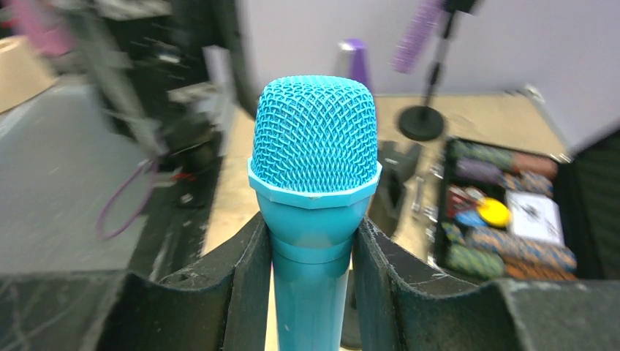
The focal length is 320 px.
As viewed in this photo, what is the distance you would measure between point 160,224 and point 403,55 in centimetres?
51.0

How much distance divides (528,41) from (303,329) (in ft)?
2.854

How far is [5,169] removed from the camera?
0.633 metres

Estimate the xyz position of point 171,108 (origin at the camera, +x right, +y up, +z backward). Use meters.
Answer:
(-0.135, 0.067, -0.295)

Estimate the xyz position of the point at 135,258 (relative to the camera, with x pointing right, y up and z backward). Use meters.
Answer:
(-0.287, -0.125, -0.501)

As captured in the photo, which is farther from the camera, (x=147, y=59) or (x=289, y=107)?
(x=147, y=59)

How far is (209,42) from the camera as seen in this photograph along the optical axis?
28.9 centimetres

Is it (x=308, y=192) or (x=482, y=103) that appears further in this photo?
(x=482, y=103)

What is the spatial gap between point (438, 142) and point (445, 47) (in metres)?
0.194

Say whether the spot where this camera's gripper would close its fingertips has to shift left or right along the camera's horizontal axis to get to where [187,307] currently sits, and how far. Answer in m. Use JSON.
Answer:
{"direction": "left", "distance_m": 0.017}

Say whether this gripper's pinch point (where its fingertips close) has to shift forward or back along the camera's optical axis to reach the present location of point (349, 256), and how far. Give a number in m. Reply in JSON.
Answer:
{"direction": "back", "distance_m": 0.020}

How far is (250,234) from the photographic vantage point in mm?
110

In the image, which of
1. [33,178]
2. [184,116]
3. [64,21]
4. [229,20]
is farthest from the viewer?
[33,178]

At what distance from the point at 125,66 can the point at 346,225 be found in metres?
0.250

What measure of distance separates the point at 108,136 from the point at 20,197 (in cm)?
19.2

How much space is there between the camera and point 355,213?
109 mm

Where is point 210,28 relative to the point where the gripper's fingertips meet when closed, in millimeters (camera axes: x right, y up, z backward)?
(-93, 163, -136)

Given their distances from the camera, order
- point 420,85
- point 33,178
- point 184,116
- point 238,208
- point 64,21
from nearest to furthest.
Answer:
point 64,21 → point 184,116 → point 238,208 → point 33,178 → point 420,85

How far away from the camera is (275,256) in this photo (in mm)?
125

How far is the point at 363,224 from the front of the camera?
121 millimetres

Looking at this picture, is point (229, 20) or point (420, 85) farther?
point (420, 85)

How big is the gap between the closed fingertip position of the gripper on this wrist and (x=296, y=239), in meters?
0.037

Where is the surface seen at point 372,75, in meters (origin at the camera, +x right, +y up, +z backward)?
(0.142, 0.261, -0.796)

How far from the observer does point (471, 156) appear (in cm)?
58.5

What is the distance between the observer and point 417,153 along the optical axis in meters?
0.236

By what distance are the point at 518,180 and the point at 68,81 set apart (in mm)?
1089

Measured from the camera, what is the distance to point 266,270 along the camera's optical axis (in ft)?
0.380
